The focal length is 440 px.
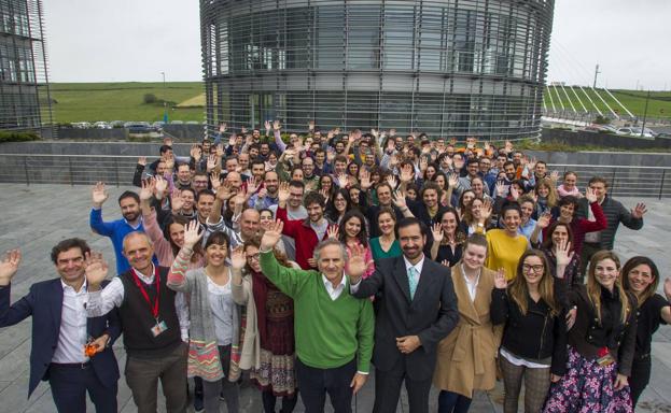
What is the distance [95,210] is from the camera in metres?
4.83

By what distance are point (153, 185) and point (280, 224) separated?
2.65 metres

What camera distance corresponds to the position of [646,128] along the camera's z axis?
4950 cm

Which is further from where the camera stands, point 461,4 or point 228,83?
point 228,83

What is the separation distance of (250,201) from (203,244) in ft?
6.09

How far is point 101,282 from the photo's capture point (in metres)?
3.23

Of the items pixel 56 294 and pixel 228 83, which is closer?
pixel 56 294

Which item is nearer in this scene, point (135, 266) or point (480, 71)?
point (135, 266)

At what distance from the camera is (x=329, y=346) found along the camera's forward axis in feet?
10.8

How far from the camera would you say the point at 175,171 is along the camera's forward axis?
31.6ft

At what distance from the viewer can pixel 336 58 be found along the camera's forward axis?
1825 centimetres

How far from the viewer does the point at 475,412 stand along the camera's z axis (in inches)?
164

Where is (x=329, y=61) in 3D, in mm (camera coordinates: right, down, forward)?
(-273, -6119, 18375)

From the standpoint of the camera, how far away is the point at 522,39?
20.1 meters

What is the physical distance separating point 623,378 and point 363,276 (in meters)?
2.24

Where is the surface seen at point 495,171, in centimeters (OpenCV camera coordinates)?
(320, -70, 868)

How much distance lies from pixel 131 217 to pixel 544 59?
74.4ft

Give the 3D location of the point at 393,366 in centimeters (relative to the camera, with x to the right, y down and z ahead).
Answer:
(46, 128, 348)

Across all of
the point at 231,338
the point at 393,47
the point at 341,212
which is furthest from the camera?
the point at 393,47

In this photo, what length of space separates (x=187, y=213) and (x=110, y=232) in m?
0.92

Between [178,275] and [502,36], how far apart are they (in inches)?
782

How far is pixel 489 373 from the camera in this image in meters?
3.64

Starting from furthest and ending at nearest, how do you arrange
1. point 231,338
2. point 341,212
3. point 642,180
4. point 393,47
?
point 393,47 > point 642,180 > point 341,212 > point 231,338
